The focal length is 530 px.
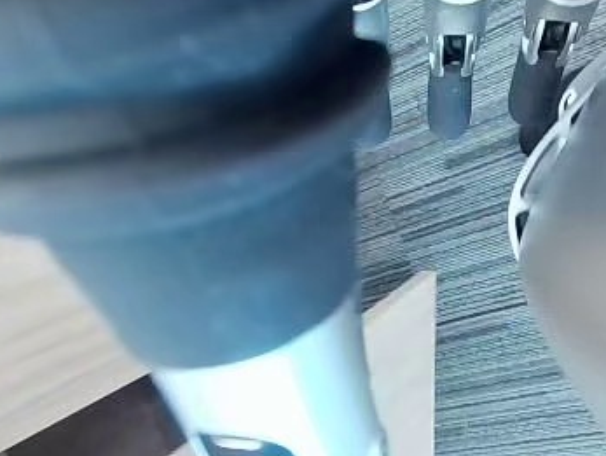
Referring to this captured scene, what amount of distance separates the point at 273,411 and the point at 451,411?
69.4 centimetres

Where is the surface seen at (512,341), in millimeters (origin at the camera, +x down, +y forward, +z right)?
(142, 625, 260)

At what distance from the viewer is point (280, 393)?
6.1cm

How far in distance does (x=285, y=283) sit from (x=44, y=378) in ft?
1.262

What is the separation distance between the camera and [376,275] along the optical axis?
0.705 m

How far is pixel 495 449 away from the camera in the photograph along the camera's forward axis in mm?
663

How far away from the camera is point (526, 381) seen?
625 mm

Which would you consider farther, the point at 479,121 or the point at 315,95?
the point at 479,121

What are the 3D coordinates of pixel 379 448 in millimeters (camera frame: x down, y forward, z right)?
(34, 79, 12)

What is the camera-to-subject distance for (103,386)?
41.3 centimetres

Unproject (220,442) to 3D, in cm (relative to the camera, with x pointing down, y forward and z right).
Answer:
(2.6, 6.4, -1.0)

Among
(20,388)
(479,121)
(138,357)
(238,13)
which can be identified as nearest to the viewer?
(238,13)

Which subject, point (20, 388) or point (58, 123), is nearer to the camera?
point (58, 123)

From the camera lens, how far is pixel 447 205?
638 millimetres

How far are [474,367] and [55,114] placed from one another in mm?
683

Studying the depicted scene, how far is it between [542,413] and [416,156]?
36.2 cm

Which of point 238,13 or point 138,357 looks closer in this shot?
point 238,13

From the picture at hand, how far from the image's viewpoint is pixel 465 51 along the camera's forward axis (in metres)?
0.177

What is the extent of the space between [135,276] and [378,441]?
47 millimetres

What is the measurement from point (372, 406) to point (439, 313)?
0.620 metres

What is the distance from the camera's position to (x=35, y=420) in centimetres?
37.4

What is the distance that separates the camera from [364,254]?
709 millimetres

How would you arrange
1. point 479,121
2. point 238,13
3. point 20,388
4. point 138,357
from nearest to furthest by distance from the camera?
point 238,13 → point 138,357 → point 20,388 → point 479,121
